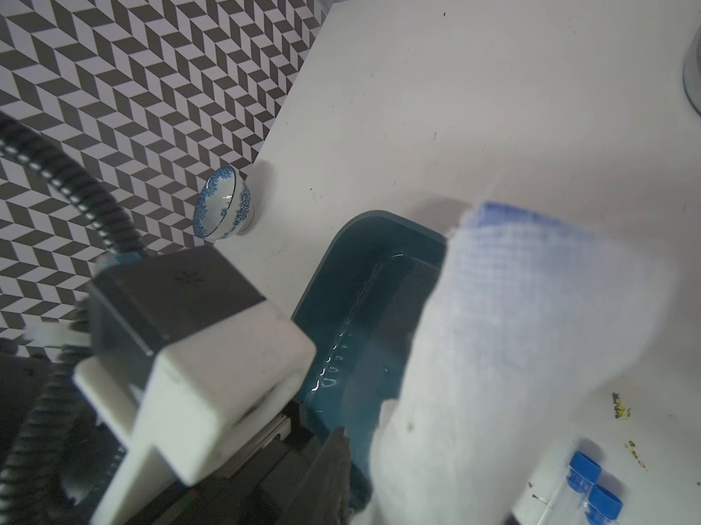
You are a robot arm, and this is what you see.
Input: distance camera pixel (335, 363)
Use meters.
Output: 0.321 meters.
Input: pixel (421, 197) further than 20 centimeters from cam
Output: Yes.
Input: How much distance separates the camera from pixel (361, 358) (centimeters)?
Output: 30.5 centimeters.
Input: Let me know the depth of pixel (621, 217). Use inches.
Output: 8.2 inches.
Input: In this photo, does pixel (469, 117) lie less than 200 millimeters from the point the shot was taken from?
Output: No.
